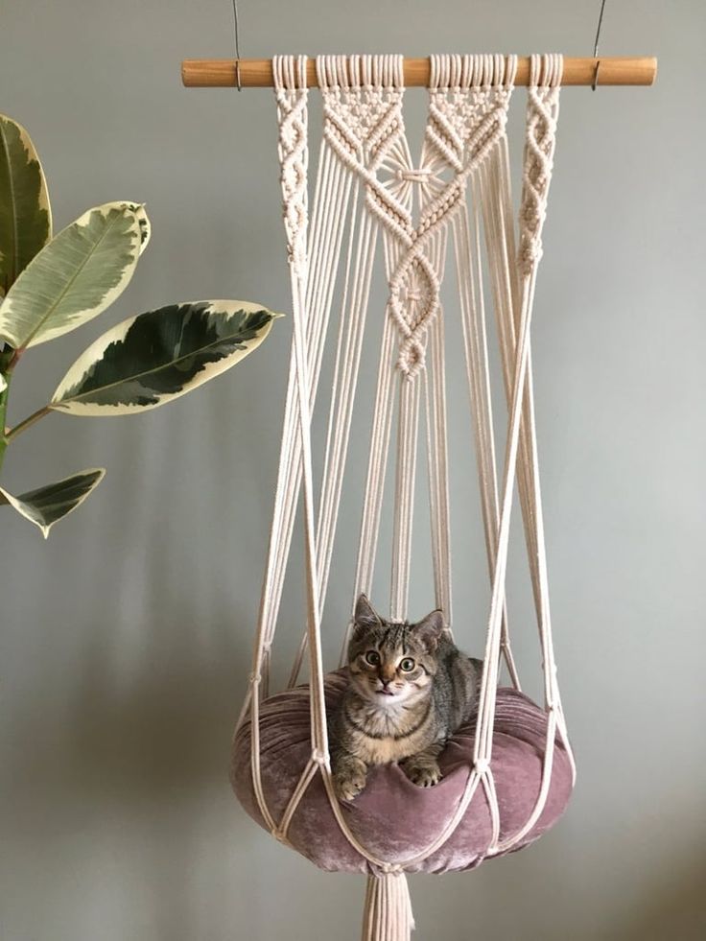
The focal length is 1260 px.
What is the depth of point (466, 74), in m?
1.410
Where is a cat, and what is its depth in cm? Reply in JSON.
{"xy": [400, 698], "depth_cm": 140.5}
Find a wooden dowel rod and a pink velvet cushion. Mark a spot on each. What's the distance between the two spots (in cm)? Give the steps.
Wooden dowel rod: at (415, 71), depth ≈ 141.3 cm
Pink velvet cushion: at (394, 795), depth ≈ 131.8 cm
Difference in the image plane ≈ 78.8 cm
Depth difference = 141.3 − 131.8 = 9.5 cm
Total distance = √(difference in the image plane² + depth difference²) = √(78.8² + 9.5²) = 79.4 cm
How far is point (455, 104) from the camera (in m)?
1.436
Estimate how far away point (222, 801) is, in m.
1.866
